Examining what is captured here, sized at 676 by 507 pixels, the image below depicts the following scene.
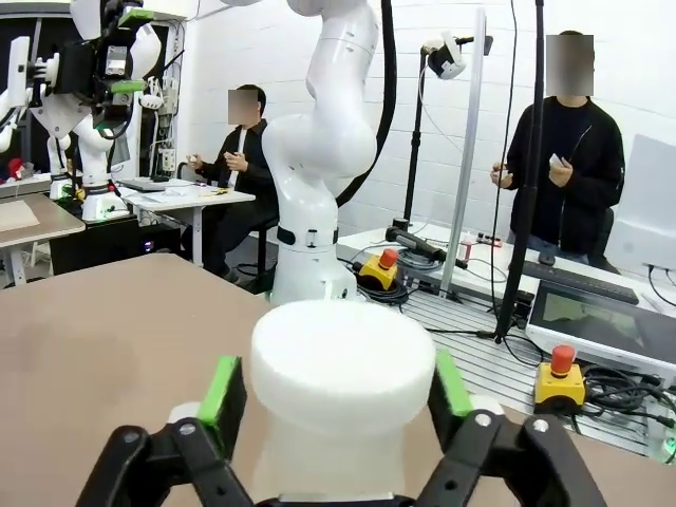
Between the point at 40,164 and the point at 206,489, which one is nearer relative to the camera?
the point at 206,489

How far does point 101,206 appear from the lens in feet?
4.493

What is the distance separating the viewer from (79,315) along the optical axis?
0.415 metres

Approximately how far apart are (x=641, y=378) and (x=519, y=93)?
6.582 feet

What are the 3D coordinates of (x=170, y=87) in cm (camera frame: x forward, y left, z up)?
(400.0, 200.5, 209.1)

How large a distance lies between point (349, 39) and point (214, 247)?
6.107ft

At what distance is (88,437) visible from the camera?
0.235m

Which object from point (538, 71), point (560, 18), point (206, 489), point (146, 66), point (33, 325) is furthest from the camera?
point (560, 18)

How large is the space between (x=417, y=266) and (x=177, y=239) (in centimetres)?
199.6

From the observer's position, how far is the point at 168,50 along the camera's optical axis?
387.4 cm

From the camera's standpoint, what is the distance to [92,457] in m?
0.218

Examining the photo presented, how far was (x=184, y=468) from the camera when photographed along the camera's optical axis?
93mm

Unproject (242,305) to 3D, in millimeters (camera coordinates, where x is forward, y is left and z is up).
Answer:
(501, 126, -62)

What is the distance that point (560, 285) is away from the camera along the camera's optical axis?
929 mm

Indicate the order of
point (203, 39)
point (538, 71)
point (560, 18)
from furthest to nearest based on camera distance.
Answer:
point (203, 39), point (560, 18), point (538, 71)

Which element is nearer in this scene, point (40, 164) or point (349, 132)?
point (349, 132)

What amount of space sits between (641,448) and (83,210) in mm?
1881

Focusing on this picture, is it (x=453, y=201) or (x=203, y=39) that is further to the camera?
(x=203, y=39)

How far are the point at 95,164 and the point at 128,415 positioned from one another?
1.396m

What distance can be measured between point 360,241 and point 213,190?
1.141 meters

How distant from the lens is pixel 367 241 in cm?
117.3

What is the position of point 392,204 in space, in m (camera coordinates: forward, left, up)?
(2.776, -0.412, 0.410)

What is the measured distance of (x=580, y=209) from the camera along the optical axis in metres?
1.206
